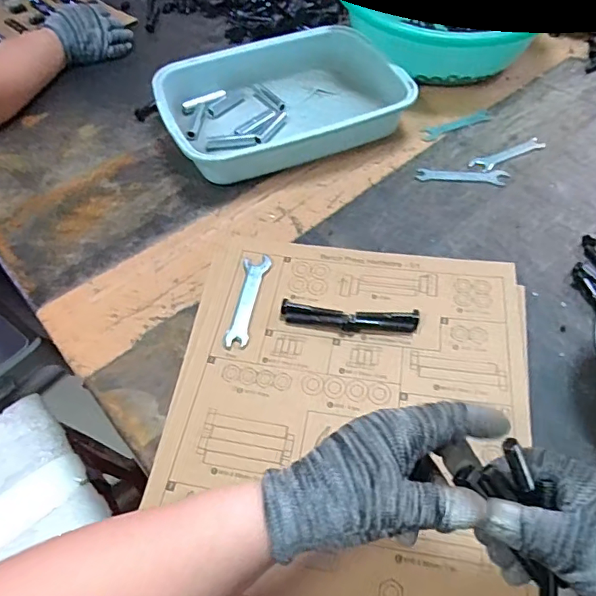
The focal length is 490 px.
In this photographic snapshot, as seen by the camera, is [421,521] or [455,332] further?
[455,332]

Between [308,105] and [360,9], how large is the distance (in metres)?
0.190

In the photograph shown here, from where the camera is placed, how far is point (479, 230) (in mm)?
575

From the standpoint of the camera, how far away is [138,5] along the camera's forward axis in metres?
0.984

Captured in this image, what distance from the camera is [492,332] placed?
46.4cm

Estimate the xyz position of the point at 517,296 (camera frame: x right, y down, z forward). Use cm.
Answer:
(21.7, -0.2, 49.0)

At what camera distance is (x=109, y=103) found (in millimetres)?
751

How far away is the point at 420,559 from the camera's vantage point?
1.177 feet

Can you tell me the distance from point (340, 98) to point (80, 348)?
1.704ft

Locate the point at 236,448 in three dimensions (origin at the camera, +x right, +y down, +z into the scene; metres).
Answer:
(-0.052, 0.127, 0.416)

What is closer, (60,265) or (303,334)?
(303,334)

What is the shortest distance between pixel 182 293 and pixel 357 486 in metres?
0.335

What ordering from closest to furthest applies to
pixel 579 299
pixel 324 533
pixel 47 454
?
pixel 324 533 < pixel 579 299 < pixel 47 454

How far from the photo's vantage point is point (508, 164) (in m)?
0.640

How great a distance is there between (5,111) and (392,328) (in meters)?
0.659

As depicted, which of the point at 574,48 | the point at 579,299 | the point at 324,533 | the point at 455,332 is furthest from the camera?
the point at 574,48

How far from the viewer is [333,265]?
52.9 centimetres

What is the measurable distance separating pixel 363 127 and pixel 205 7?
0.537 meters

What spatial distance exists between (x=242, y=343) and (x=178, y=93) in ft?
1.420

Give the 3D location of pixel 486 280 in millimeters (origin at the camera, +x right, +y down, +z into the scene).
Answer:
(191, -18, 501)

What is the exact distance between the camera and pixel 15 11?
38.95 inches

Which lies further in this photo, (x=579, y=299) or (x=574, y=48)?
(x=574, y=48)

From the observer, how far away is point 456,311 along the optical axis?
0.482 metres
